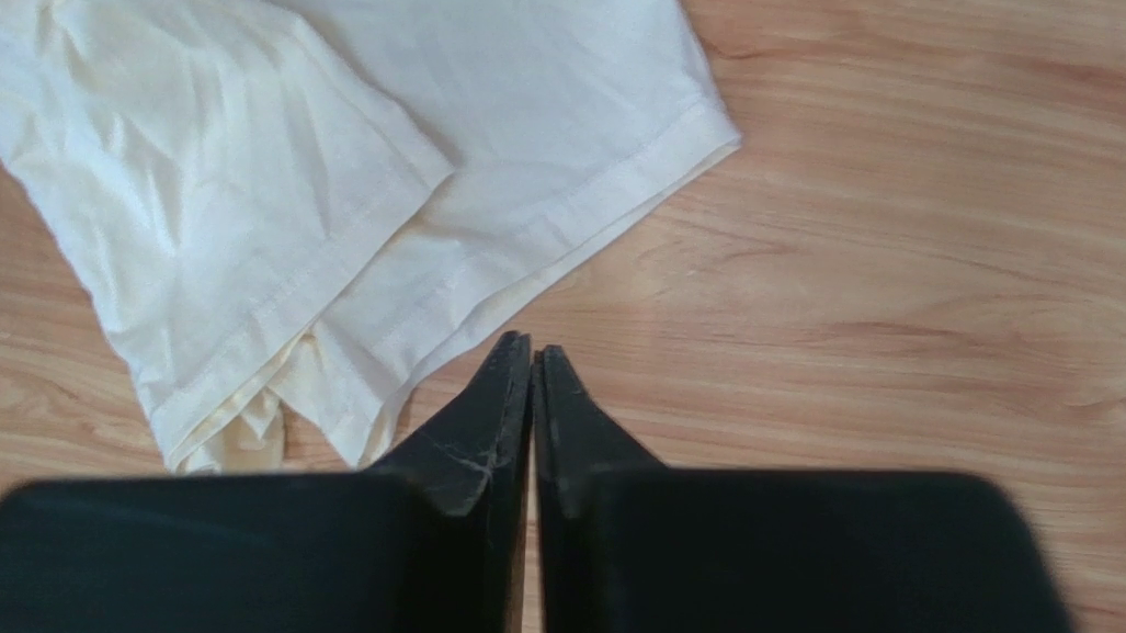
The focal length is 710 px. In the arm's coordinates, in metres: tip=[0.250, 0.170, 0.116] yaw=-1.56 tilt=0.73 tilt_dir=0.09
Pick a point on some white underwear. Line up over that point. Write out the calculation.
White underwear: at (341, 97)
Where the gripper would land: (559, 275)
Error right in the image ≈ -0.075 m
Error up in the image ≈ 0.064 m
Image right, in the arm's axes = (cos(yaw), sin(yaw)) = (cos(-1.56), sin(-1.56)) = (0.011, -1.000)
Image up, in the arm's axes = (-sin(yaw), cos(yaw)) = (1.000, 0.011)
Move = error right * image right + error up * image up = -0.075 * (0.011, -1.000) + 0.064 * (1.000, 0.011) = (0.063, 0.076) m
New position = tip + move = (0.250, 0.170) + (0.063, 0.076) = (0.313, 0.246) m
Distance to move = sqrt(0.063^2 + 0.076^2) = 0.099 m
Lined up to begin with (within 0.02 m)? 0.099 >= 0.02, so no
